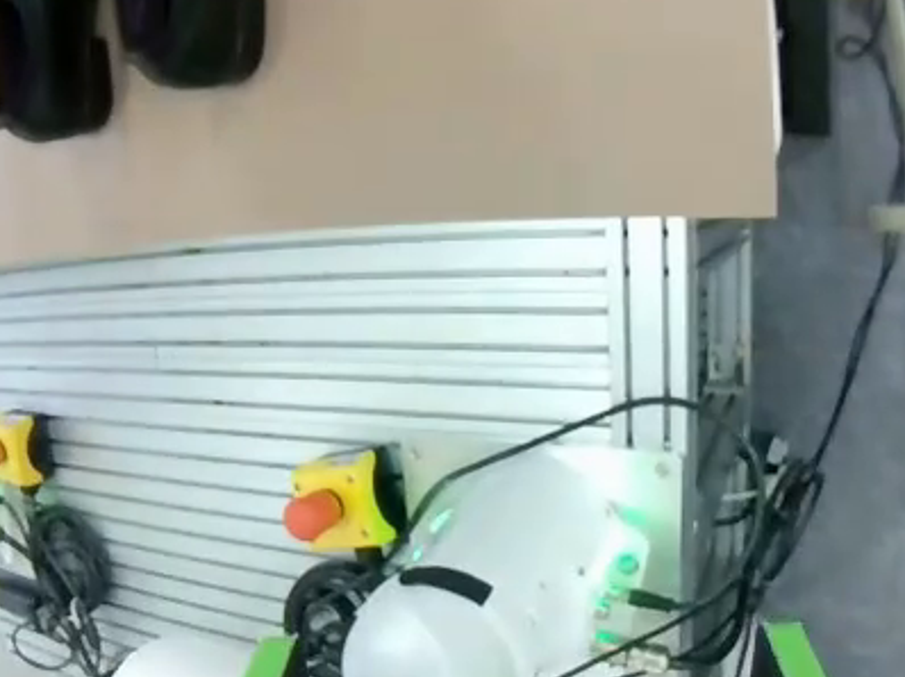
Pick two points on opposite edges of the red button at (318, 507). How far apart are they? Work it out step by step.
Real span ~ 4.9 cm
Edge pixels: (288, 530), (336, 495)
Span in the image = sqrt((336 - 288)**2 + (530 - 495)**2) = 59 px
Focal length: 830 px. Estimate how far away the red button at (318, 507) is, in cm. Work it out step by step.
Depth = focal length * real span / span in the image = 830 * 4.9 / 59 = 68.9 cm
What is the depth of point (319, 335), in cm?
72.0
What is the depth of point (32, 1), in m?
0.467
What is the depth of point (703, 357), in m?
0.653
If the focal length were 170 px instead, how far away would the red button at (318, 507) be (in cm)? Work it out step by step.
Depth = focal length * real span / span in the image = 170 * 4.9 / 59 = 14.1 cm
